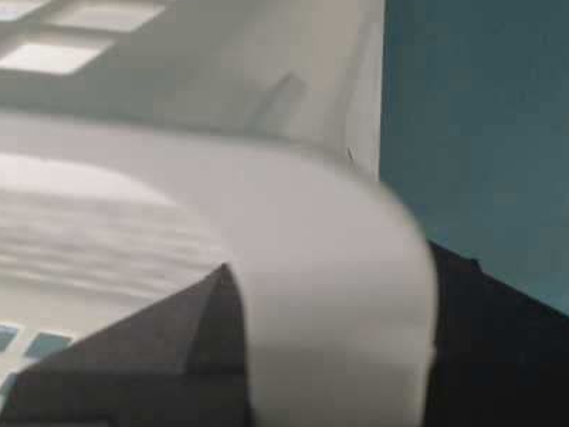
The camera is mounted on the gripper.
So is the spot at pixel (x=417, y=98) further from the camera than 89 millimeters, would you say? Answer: Yes.
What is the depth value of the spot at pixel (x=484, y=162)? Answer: Around 223 millimeters.
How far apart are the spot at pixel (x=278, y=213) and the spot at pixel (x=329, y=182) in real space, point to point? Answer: Around 6 millimeters.
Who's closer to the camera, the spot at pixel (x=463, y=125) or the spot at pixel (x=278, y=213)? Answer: The spot at pixel (x=278, y=213).
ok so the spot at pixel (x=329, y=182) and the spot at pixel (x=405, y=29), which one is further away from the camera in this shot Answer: The spot at pixel (x=405, y=29).
